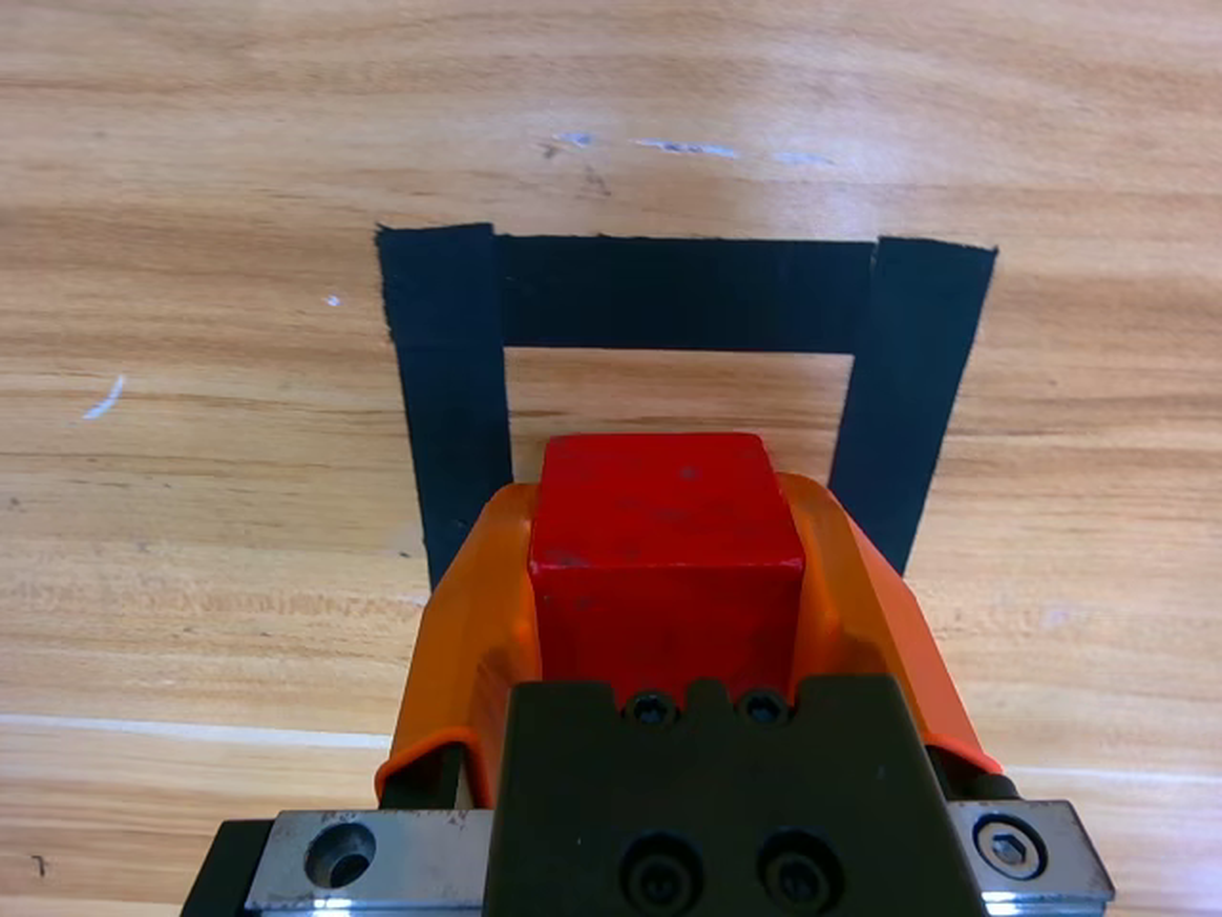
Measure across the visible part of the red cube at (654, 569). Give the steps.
Actual size ≈ 3.9 cm
Edges: (529, 569), (802, 569)
Size in pixels = 802 − 529 = 273 px
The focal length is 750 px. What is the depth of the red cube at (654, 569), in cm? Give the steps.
Depth = focal length × actual size ÷ size in pixels = 750 × 3.9 ÷ 273 = 10.7 cm
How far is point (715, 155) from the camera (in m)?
0.116
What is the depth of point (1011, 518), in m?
0.149
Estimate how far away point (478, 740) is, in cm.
8.7
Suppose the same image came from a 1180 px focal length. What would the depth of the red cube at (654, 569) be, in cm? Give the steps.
Depth = focal length × actual size ÷ size in pixels = 1180 × 3.9 ÷ 273 = 16.9 cm
